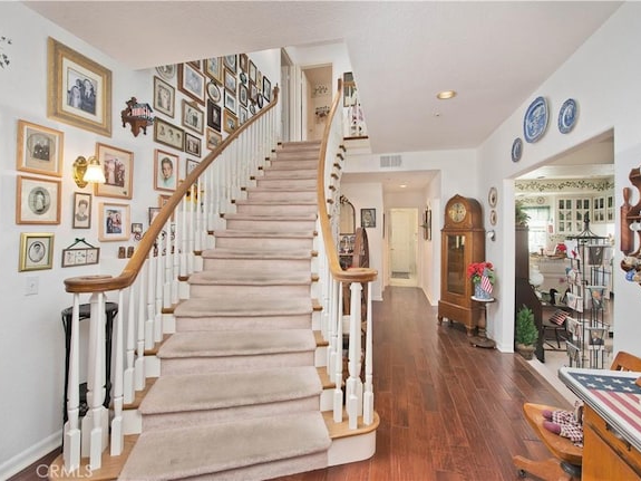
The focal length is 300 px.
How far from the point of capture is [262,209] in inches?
142

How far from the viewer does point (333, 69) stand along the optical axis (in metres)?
6.24

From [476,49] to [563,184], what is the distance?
20.0 ft

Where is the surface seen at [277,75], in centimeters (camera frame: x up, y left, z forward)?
(314, 82, 580)

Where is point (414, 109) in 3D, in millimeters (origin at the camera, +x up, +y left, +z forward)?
(1400, -1007, 3253)

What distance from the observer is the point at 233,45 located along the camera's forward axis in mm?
2226

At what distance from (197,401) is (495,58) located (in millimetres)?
3110

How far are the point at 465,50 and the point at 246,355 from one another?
2648 millimetres

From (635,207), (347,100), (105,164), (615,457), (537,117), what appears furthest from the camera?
(347,100)

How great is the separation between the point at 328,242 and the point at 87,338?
1830 millimetres

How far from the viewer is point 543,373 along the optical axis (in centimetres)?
303

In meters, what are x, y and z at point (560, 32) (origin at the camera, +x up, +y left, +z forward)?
(1.33, -1.54, 1.93)

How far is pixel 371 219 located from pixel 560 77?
4.27 m

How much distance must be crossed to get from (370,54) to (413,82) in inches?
22.4

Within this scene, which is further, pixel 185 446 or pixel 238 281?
pixel 238 281

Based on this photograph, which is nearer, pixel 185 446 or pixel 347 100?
pixel 185 446

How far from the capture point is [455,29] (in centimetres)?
195

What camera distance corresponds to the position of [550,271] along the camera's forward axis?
531cm

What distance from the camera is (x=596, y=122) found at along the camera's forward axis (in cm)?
193

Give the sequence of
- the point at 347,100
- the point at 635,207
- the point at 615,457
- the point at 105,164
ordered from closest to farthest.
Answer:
the point at 615,457 < the point at 635,207 < the point at 105,164 < the point at 347,100

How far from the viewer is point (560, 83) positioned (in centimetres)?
236

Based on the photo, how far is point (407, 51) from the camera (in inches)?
87.9

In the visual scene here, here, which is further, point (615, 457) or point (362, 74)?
point (362, 74)
